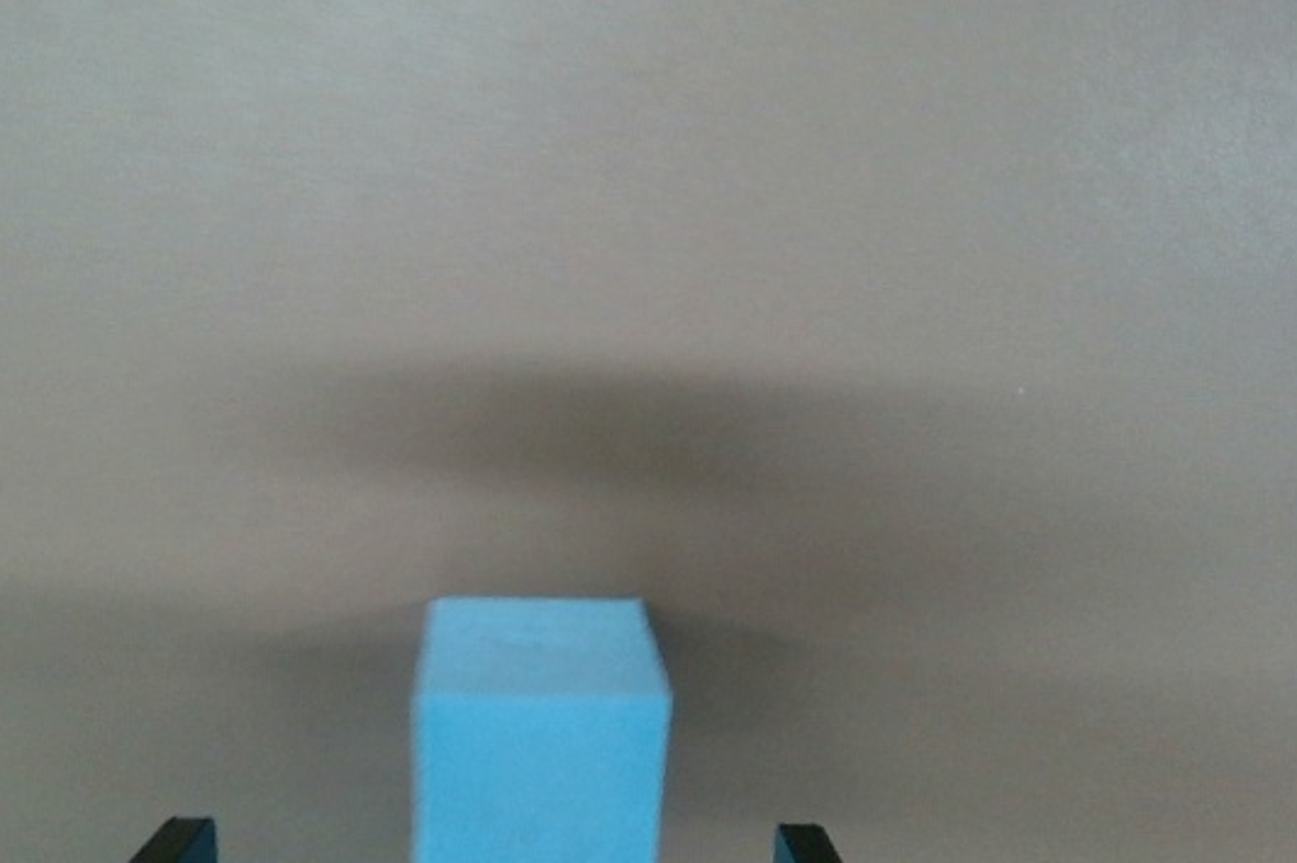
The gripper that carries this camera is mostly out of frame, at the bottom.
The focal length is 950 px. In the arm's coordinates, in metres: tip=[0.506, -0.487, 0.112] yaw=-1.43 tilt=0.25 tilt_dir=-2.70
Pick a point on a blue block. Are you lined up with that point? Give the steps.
Blue block: at (542, 693)
Where the gripper would land: (495, 709)
Offset right in the image ≈ 0.011 m
Offset up in the image ≈ 0.004 m
Image right, in the arm's axes = (cos(yaw), sin(yaw)) = (cos(-1.43), sin(-1.43)) = (0.140, -0.990)
Image up, in the arm's axes = (-sin(yaw), cos(yaw)) = (0.990, 0.140)
Move = offset right · image right + offset up · image up = 0.011 · (0.140, -0.990) + 0.004 · (0.990, 0.140) = (0.005, -0.010) m
Target = tip + move = (0.506, -0.487) + (0.005, -0.010) = (0.511, -0.497) m
Length of the move = √(0.005² + (-0.010)²) = 0.011 m
Lined up (within 0.02 m)? 0.011 < 0.02, so yes
